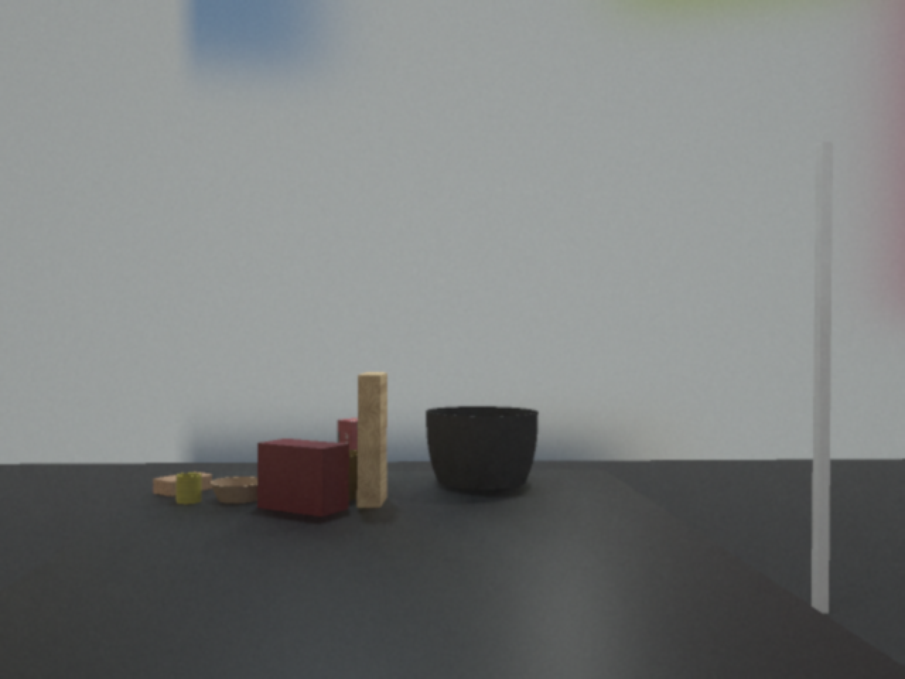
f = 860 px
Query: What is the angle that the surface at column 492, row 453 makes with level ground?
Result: ~82°.
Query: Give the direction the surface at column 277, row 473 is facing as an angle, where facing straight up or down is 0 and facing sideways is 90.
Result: ~90°.
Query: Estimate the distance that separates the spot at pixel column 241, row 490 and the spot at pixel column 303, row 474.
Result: ~11.2cm.
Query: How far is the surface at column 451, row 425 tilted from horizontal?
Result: ~89°.
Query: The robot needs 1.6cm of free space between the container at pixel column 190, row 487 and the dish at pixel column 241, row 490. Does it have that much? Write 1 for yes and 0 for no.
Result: 0
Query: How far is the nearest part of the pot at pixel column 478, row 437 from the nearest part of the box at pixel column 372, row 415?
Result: ~10.3cm.
